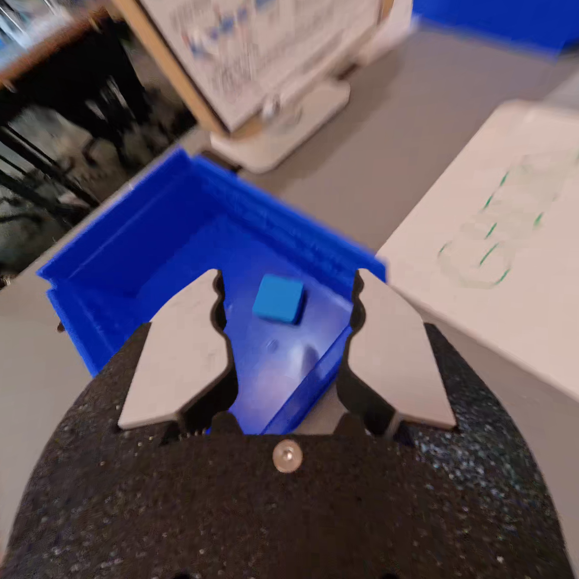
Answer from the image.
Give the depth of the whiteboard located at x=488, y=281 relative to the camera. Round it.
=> 10 inches.
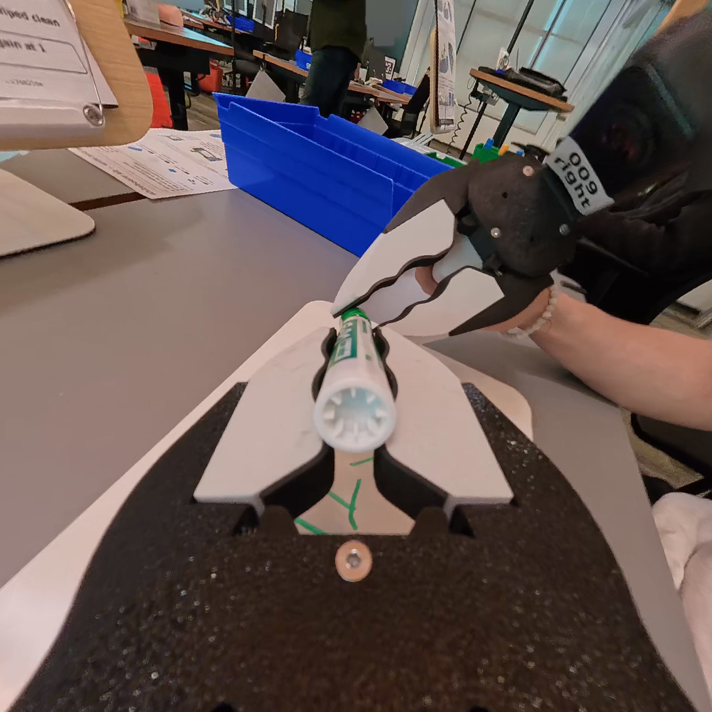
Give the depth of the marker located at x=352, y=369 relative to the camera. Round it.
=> 3 inches.
